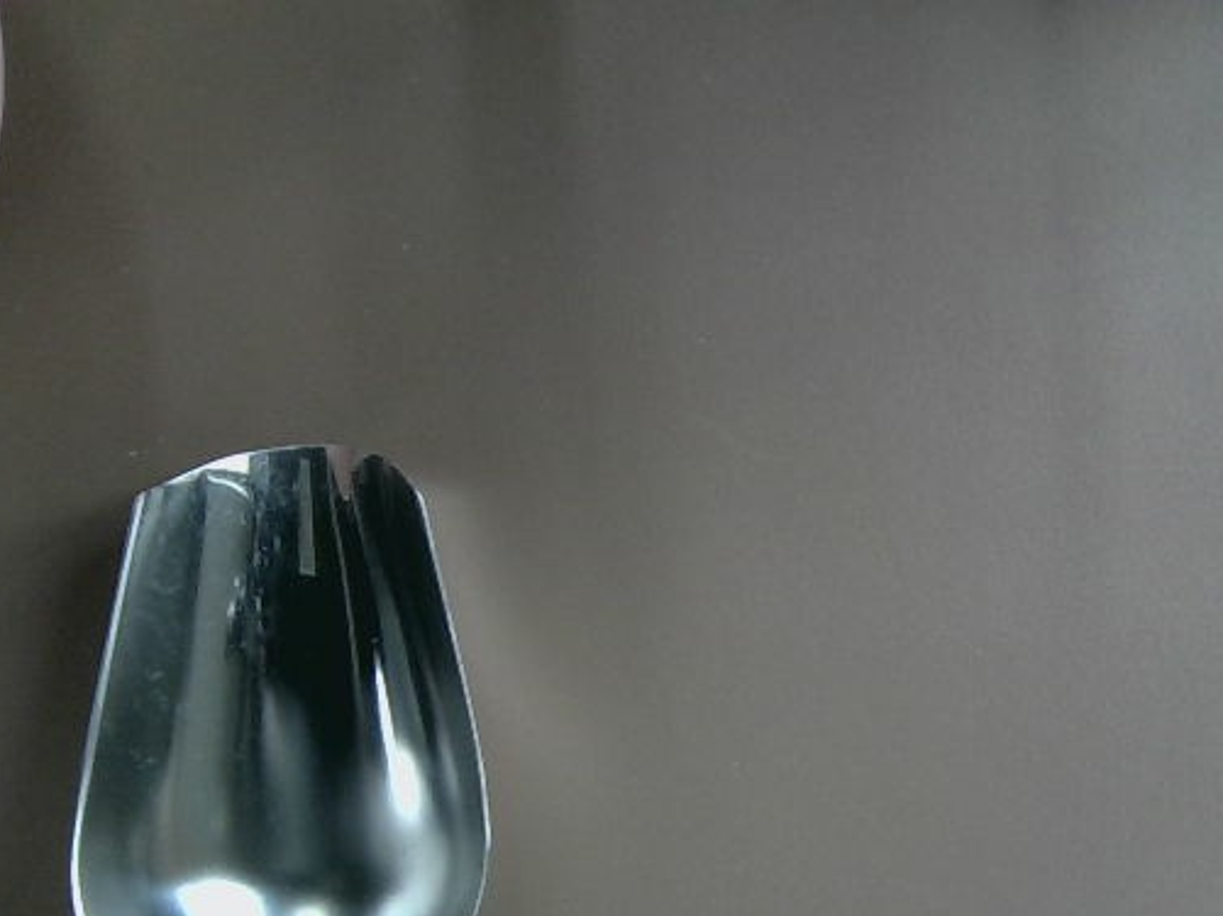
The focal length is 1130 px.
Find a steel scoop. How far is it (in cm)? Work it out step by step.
Pixel: (279, 853)
Endpoints: (85, 778), (486, 833)
Size in the image = sqrt((486 - 85)^2 + (833 - 778)^2) = 405 px
Real size: about 9.3 cm
Depth = focal length * real size / size in the image = 1130 * 9.3 / 405 = 25.9 cm
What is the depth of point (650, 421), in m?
0.293
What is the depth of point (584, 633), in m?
0.298
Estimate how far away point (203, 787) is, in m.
0.270
